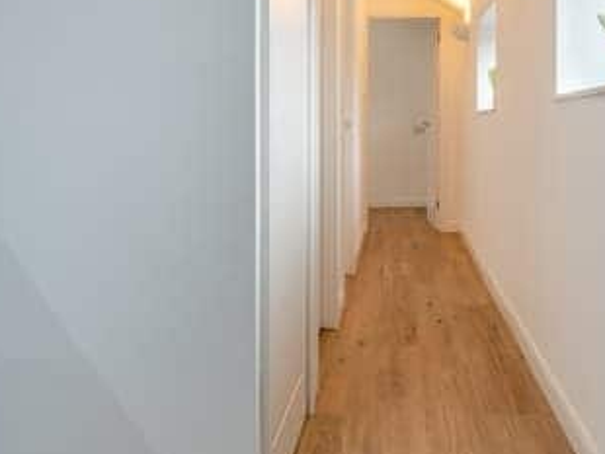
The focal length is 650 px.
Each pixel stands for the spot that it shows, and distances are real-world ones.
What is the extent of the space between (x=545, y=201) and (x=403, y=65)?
16.8ft

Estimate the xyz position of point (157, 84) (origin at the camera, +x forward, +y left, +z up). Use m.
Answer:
(1.46, 0.31, 0.31)

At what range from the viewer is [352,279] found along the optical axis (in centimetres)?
419

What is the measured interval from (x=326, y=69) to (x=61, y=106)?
67.4 inches

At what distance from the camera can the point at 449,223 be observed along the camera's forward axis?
5825 millimetres

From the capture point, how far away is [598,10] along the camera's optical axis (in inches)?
83.1

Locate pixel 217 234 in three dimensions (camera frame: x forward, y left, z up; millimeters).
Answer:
(1486, 178, -12)

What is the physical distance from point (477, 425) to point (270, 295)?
0.98 m

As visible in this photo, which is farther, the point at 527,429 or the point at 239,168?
the point at 527,429

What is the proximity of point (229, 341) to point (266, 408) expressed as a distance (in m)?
0.19

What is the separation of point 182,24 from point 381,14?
455 centimetres

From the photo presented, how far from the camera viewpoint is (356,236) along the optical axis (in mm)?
4604

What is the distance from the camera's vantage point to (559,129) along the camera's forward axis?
2149 millimetres

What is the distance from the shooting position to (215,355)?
1522 mm

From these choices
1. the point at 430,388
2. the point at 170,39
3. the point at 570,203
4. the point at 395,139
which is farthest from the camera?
the point at 395,139

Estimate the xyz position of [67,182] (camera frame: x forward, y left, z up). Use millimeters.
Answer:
(1518, 501, 106)

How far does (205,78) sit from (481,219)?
314 cm

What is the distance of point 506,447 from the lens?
202cm

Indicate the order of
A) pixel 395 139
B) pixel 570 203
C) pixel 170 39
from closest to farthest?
pixel 170 39 < pixel 570 203 < pixel 395 139

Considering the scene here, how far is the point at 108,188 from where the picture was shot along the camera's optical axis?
151 cm

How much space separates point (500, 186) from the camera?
345 centimetres

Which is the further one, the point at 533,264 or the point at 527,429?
the point at 533,264
